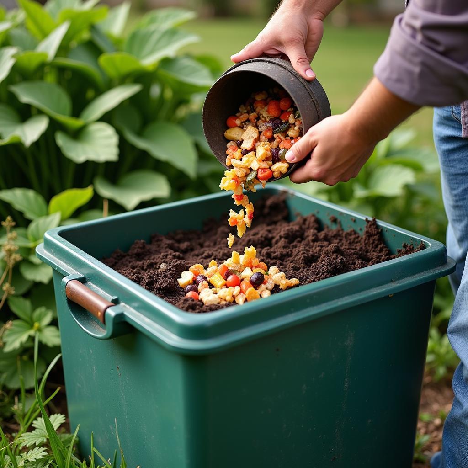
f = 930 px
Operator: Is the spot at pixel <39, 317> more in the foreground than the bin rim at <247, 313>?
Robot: No.
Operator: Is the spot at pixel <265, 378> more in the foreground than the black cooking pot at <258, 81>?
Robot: Yes.
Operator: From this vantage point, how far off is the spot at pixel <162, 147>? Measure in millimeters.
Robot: 1797
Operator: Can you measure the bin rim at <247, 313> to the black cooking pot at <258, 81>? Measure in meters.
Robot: 0.412
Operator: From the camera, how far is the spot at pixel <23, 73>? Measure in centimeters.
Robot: 181.0
